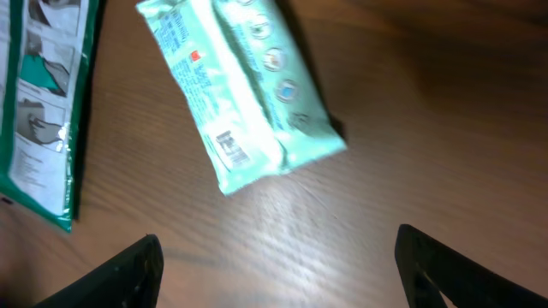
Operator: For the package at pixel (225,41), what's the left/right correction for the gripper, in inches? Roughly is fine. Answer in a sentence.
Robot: My estimate is 1 in to the left.
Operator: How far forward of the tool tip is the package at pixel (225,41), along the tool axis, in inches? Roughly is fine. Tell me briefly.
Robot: Approx. 4 in.
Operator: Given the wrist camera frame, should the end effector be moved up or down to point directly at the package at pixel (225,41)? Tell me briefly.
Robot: Up, as the camera sees it.
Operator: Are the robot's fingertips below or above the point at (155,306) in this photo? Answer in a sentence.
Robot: In the photo, the robot's fingertips are above the point at (155,306).
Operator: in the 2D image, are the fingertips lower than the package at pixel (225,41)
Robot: Yes.
